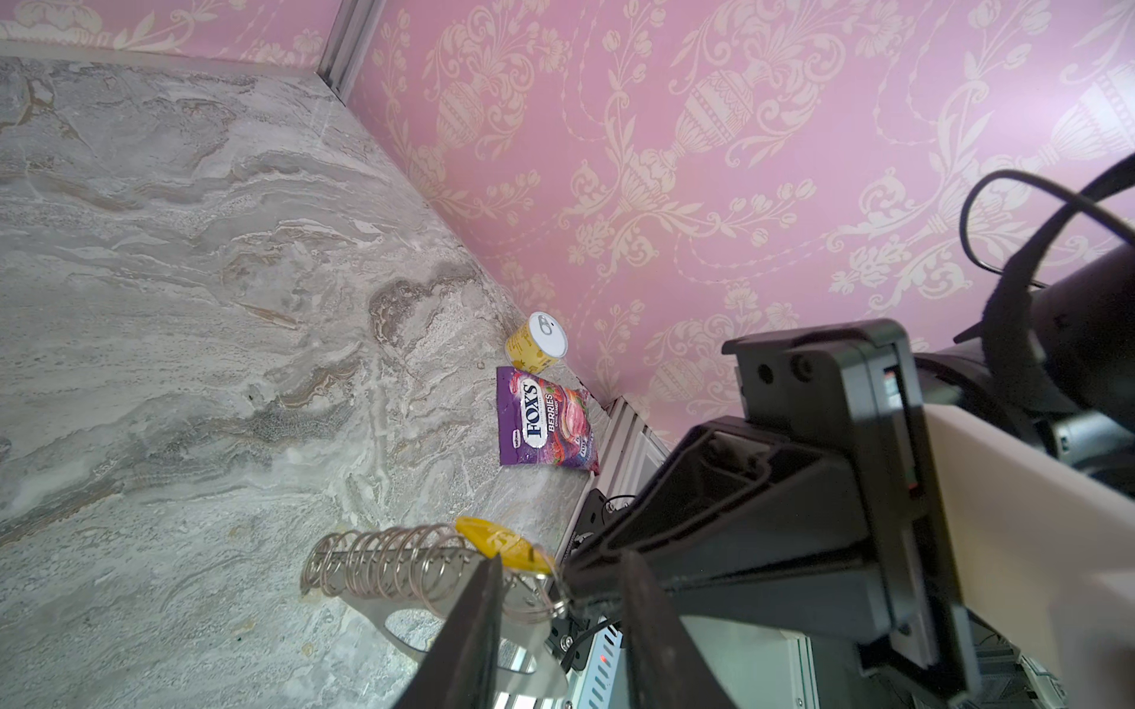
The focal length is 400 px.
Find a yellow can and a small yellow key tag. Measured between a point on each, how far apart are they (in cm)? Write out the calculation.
Yellow can: at (538, 343), depth ≈ 57.1 cm
Small yellow key tag: at (498, 535), depth ≈ 12.7 cm
Gap in the image plane ≈ 6.3 cm
Depth gap = 57.1 - 12.7 = 44.4 cm
Distance = √(gap in the image plane² + depth gap²) = √(6.3² + 44.4²) = 44.8 cm
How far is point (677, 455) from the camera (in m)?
0.149
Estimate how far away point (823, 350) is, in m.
0.107
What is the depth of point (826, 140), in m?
0.495
